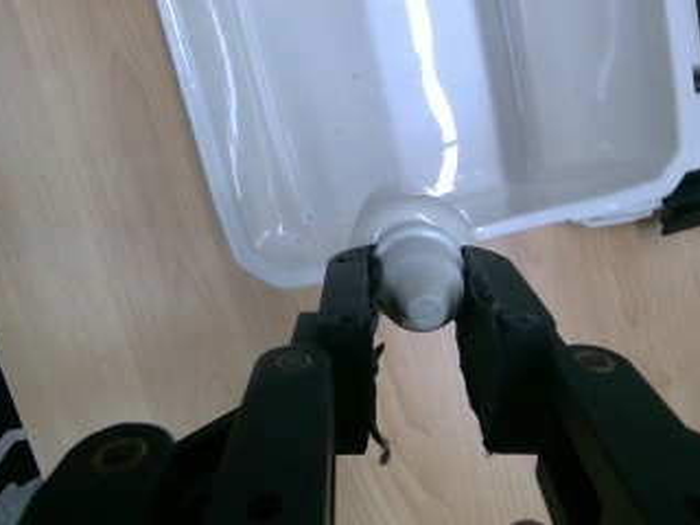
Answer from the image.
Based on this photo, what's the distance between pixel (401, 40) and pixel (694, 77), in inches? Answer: 6.7 inches
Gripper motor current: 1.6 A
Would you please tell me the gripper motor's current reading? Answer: The gripper motor current reads 1.6 A.
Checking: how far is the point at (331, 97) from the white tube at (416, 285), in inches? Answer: 8.6 inches
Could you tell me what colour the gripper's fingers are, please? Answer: The gripper's fingers are black.
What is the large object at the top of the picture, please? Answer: A white plastic tray
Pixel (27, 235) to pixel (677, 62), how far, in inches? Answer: 13.6 inches
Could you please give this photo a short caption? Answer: Gripper holding a small bottle by a tray
